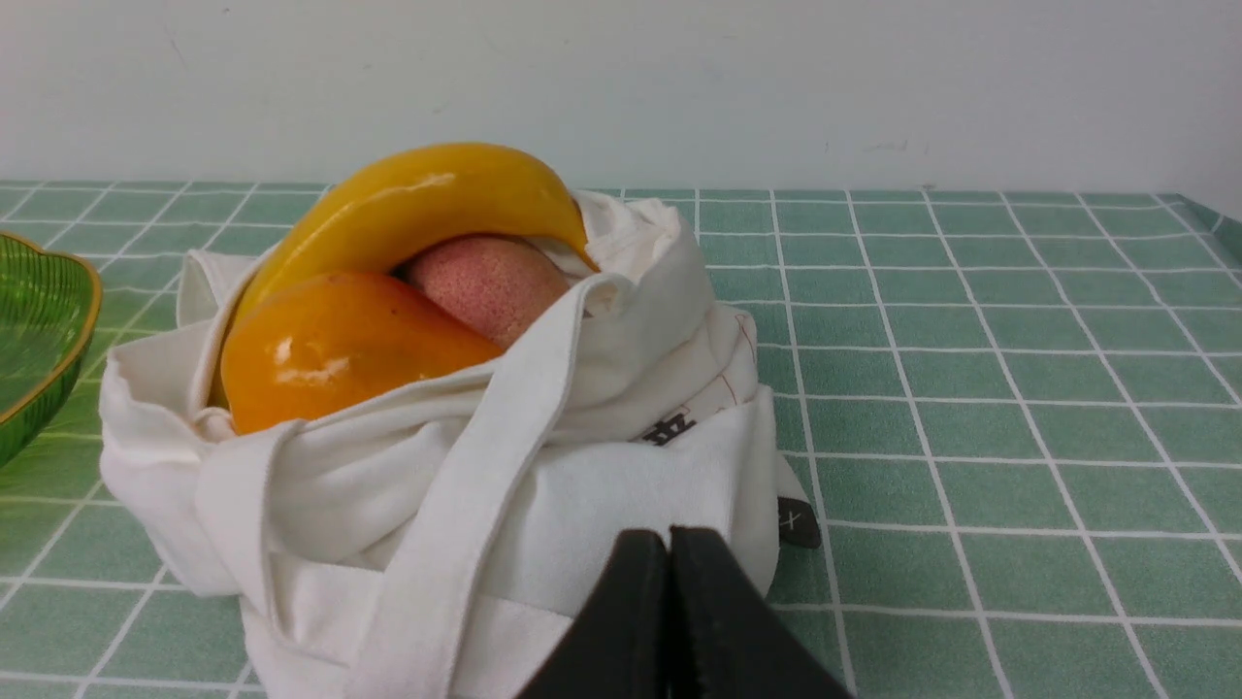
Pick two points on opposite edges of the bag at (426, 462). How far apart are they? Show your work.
Real size ≈ 21.4 cm
Edges: (127, 509), (773, 408)
Size in pixels = √((773 − 127)² + (509 − 408)²) = 654 px
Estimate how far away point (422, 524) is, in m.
0.234
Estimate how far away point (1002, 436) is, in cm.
38.4
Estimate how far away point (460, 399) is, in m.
0.265
